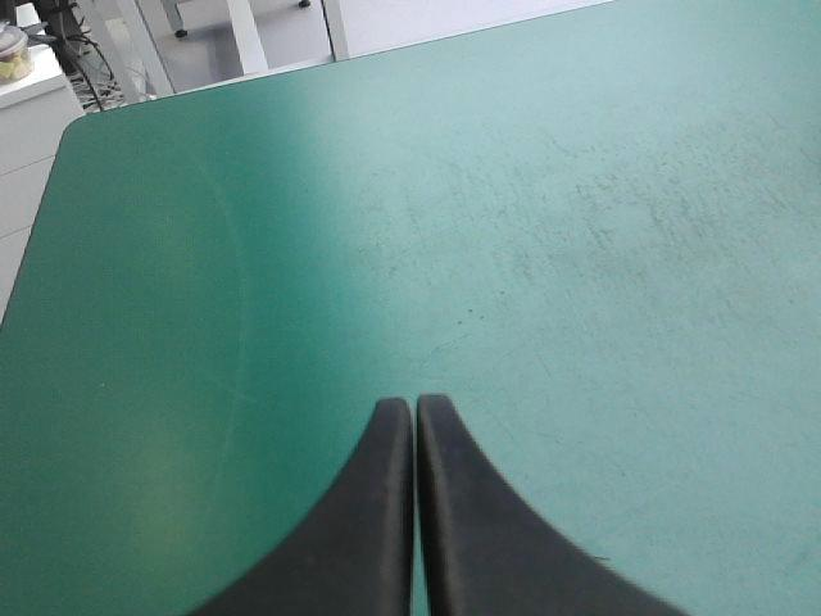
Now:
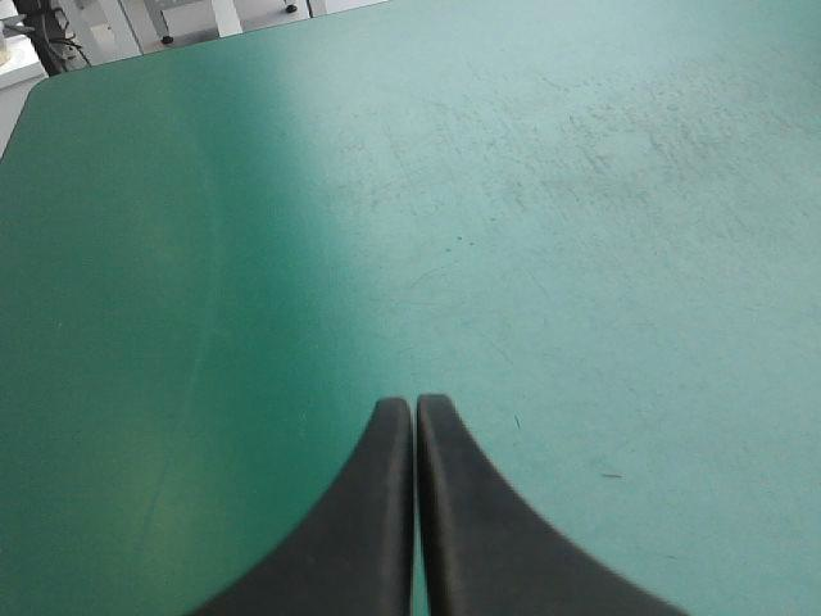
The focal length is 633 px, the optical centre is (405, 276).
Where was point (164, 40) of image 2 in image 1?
[178, 34]
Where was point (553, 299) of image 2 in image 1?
[556, 379]
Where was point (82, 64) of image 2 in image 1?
[97, 61]
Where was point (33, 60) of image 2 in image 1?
[56, 72]
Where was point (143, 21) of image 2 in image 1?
[156, 12]
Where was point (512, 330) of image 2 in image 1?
[517, 409]
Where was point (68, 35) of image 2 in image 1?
[84, 29]
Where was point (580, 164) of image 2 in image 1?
[584, 238]
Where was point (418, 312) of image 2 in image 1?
[432, 386]
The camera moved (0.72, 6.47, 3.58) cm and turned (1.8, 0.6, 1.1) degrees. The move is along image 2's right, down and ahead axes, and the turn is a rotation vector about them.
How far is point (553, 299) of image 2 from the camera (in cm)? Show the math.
Match in image 1: (556, 379)
Lens distortion: small
Corrected for the turn = (556, 379) rotated by (-1.8, -0.6, -1.1) degrees = (552, 396)
Shift in y = 396 − 299 = 97 px
Pixels from centre = 396 − 276 = 120 px
Depth = (focal length × move down − pixels from centre × move ahead) ÷ shift = (633 × 6.47 − 120 × 3.58) ÷ 97 = (4095.51 − 429.6) ÷ 97 = 3665.91 ÷ 97 = 37.8 cm
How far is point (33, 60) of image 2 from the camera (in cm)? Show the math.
Match in image 1: (56, 72)
Lens distortion: small
Corrected for the turn = (56, 72) rotated by (-1.8, -0.6, -1.1) degrees = (47, 99)
Shift in y = 99 − 60 = 39 px
Pixels from centre = 99 − 276 = -177 px
Depth = (focal length × move down − pixels from centre × move ahead) ÷ shift = (633 × 6.47 − (-177) × 3.58) ÷ 39 = (4095.51 − (-633.66)) ÷ 39 = 4729.17 ÷ 39 = 121.3 cm
